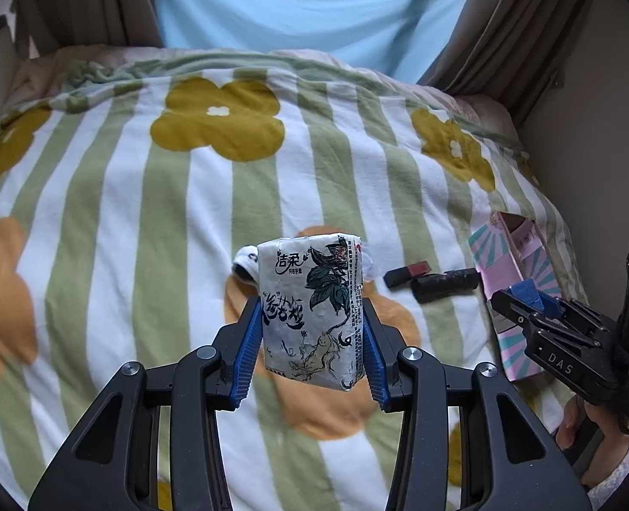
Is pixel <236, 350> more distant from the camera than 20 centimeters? no
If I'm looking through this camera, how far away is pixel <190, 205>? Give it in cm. 34.6 centimeters
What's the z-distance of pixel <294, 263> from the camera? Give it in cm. 10.6 centimeters
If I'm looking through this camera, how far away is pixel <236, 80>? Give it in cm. 48.0 centimeters
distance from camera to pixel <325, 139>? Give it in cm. 45.4 centimeters
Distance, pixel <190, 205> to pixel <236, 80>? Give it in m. 0.350 meters
